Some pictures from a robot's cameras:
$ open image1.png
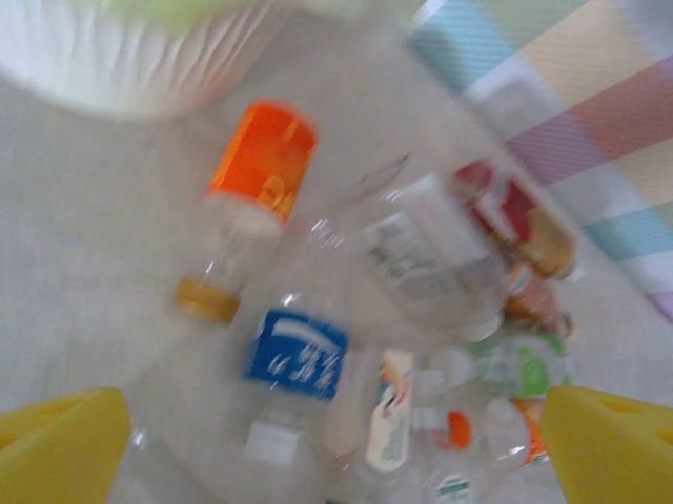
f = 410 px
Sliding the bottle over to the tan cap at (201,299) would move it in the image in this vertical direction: down.
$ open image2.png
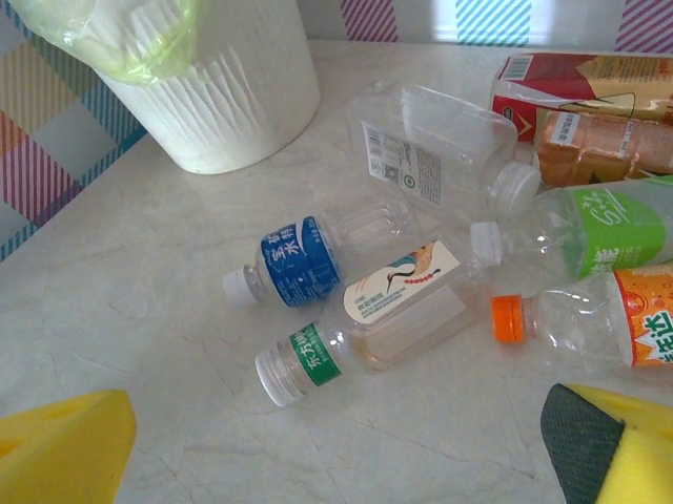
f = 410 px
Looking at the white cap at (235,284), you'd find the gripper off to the right in this shot.
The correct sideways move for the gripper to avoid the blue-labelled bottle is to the right.
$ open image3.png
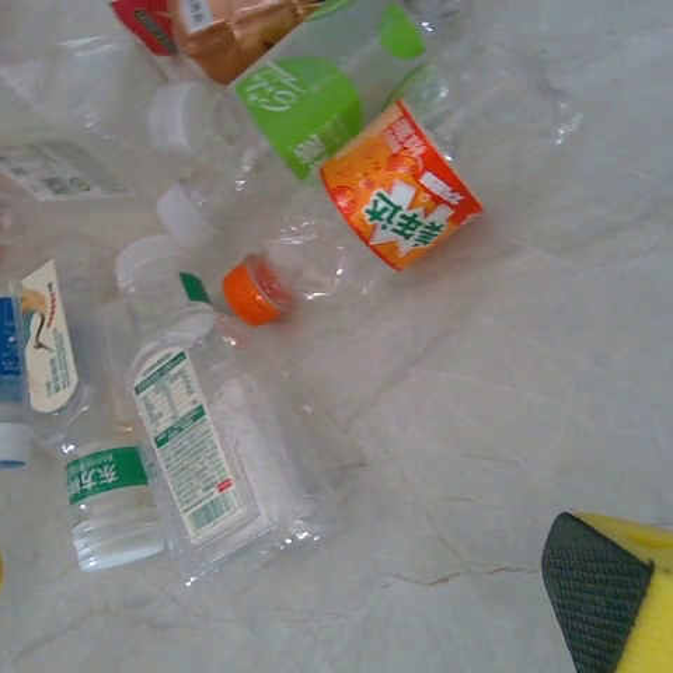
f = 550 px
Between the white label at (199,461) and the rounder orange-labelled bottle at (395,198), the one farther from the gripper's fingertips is the rounder orange-labelled bottle.
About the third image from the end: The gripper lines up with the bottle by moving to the left.
